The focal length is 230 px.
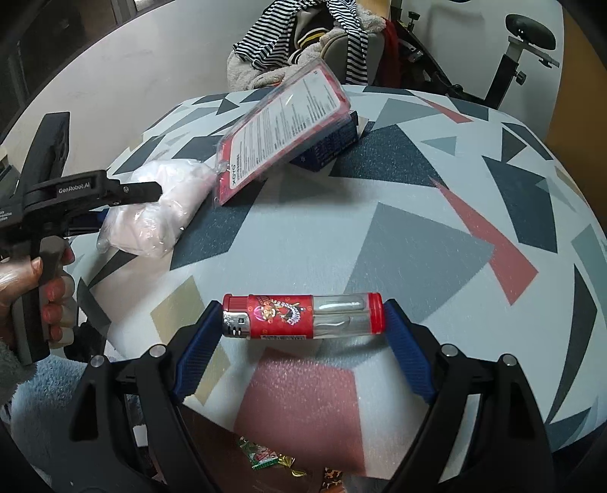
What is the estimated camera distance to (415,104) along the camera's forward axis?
324 millimetres

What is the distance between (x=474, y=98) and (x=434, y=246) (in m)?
0.891

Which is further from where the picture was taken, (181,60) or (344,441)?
(181,60)

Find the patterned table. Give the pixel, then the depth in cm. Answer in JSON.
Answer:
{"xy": [417, 235], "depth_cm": 16.3}

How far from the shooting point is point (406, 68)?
71.4cm

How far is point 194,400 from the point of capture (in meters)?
0.118

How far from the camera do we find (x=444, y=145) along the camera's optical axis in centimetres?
23.4

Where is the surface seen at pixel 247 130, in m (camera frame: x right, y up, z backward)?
(-0.059, 0.117, -0.217)

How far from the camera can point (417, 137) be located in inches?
9.83

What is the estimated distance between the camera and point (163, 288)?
17.1cm

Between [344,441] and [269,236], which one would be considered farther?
[269,236]

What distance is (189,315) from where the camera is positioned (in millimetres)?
152

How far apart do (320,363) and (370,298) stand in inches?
1.90

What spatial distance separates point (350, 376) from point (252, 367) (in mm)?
59

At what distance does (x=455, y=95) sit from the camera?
526mm

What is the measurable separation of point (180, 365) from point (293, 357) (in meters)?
0.077

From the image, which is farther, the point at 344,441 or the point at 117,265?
the point at 117,265

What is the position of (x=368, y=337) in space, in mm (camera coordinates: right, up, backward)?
(38, -56, -127)

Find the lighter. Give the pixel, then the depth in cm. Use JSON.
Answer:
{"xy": [304, 316], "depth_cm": 11.0}
